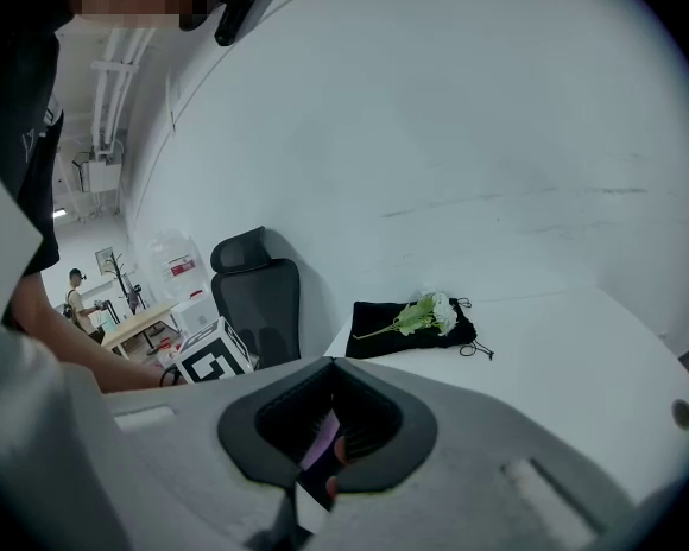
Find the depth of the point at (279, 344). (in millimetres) Approx. 711 mm
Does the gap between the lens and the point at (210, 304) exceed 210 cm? No
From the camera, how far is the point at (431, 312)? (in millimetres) Approx. 429 mm
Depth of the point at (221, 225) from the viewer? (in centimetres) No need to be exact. Approx. 83 cm
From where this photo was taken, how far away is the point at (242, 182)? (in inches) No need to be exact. Approx. 26 in
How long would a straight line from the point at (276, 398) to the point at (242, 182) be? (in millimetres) Approx. 877 mm
